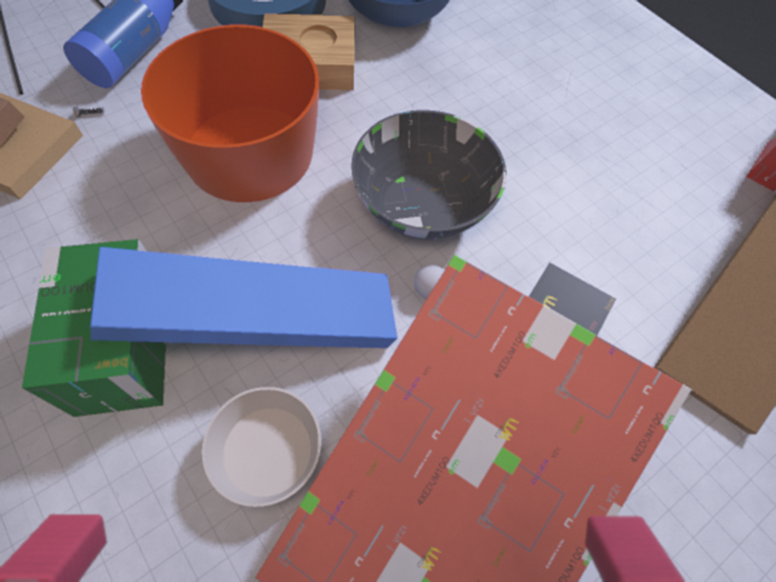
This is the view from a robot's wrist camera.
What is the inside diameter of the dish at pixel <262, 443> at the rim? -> 6.5 cm.
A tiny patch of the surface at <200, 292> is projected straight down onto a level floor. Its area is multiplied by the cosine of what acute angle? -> 22 deg.
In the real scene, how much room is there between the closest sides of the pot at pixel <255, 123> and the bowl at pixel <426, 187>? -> 3.5 cm.
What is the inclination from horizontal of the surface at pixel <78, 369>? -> 0 deg.
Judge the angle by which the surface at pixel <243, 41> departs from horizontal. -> 85 deg.
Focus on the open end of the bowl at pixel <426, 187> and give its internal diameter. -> 10.7 cm.
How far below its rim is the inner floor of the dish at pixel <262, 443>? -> 1.9 cm.
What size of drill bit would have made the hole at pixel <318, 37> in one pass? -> 3.3 cm.
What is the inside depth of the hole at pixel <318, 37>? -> 0.4 cm.
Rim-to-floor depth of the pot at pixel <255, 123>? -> 6.9 cm.
